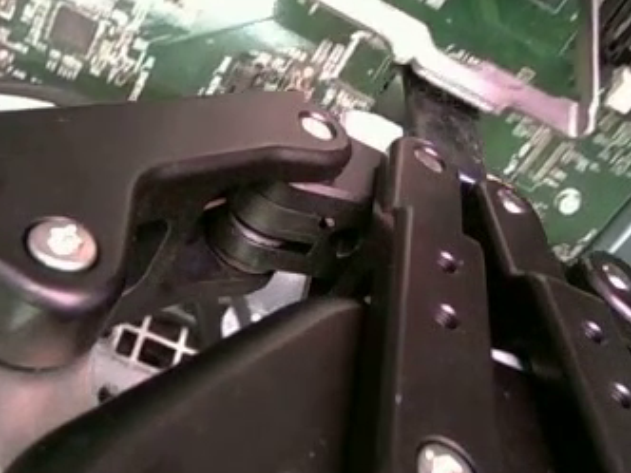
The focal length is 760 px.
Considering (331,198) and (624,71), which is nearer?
(331,198)

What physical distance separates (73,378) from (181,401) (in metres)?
0.013

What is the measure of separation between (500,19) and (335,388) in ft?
0.463

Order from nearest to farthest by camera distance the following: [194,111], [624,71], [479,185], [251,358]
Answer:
[251,358] → [194,111] → [479,185] → [624,71]

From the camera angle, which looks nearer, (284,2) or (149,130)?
(149,130)

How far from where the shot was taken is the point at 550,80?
20.0cm

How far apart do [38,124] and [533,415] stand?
0.065 meters

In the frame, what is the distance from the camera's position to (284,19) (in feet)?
0.636

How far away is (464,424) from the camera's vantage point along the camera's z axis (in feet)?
0.231

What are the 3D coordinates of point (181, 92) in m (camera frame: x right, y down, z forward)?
(-0.037, -0.040, 0.208)

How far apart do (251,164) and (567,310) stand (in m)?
0.045

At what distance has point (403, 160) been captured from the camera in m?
0.116

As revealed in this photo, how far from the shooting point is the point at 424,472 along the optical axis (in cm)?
6.4

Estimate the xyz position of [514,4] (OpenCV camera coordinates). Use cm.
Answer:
(5.1, -6.0, 18.8)

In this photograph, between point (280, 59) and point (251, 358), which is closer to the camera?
point (251, 358)

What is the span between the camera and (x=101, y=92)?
0.209 metres

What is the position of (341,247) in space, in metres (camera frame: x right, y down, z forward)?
(0.004, 0.002, 0.116)

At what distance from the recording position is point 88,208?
0.258ft

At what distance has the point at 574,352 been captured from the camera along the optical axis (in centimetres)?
8.8

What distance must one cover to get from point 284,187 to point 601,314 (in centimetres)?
4.7

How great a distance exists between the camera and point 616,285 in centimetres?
11.5

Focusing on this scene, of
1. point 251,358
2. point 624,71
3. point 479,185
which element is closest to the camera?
point 251,358

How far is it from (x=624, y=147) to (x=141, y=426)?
0.184 m
